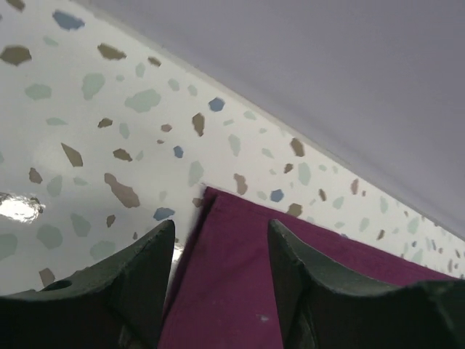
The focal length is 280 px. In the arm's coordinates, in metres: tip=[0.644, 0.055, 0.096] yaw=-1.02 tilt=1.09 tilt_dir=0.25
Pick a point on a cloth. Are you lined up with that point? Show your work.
Cloth: pixel (220, 303)
Spot straight below the gripper: (174, 224)
Error right in the picture ~ 0.039 m
Error up in the picture ~ -0.062 m
Picture right, in the arm's axes = (cos(yaw), sin(yaw)) = (cos(-1.02), sin(-1.02)) = (0.523, -0.852)
Picture up, in the arm's axes = (-sin(yaw), cos(yaw)) = (0.852, 0.523)
Move = error right * picture right + error up * picture up = 0.039 * (0.523, -0.852) + (-0.062) * (0.852, 0.523) = (-0.032, -0.066) m
New position = tip + move = (0.644, 0.055) + (-0.032, -0.066) = (0.612, -0.011) m
Length of the move = sqrt((-0.032)**2 + (-0.066)**2) = 0.073 m
Lined up (within 0.02 m)? 0.073 >= 0.02, so no
